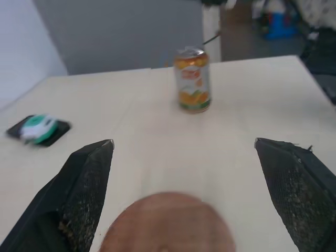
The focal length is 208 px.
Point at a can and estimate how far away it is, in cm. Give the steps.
Pixel: (192, 78)
Edge pixels: (190, 47), (194, 110)
Size in the image = √((194 − 190)² + (110 − 47)²) = 63 px
Physical size ≈ 11.8 cm
Depth = focal length × physical size ÷ size in the image = 208 × 11.8 ÷ 63 = 39.0 cm
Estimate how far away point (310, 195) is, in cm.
6.4
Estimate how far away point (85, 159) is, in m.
0.072
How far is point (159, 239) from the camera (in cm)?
22.3
